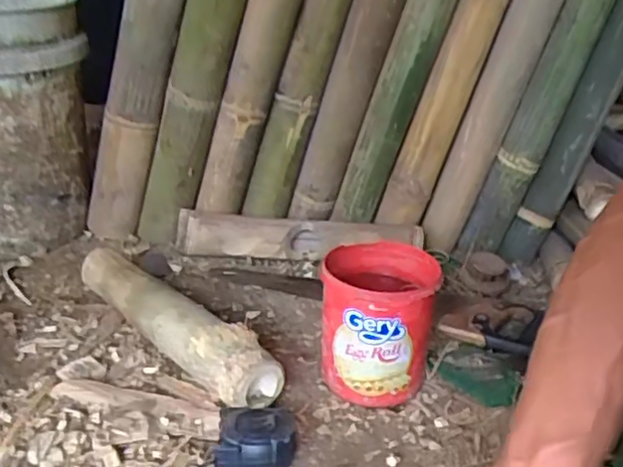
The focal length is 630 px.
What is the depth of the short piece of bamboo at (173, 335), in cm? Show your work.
Opposite edges: (90, 251), (277, 397)
Real span ≈ 30.0 cm
Span in pixels = sqrt((277 - 90)^2 + (397 - 251)^2) = 237 px
Distance from the camera = focal length * real span / span in pixels = 630 * 30.0 / 237 = 79.7 cm
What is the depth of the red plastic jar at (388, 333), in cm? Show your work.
Opposite edges: (381, 241), (381, 407)
Real span ≈ 20.6 cm
Span in pixels = 407 - 241 = 166 px
Distance from the camera = focal length * real span / span in pixels = 630 * 20.6 / 166 = 78.2 cm
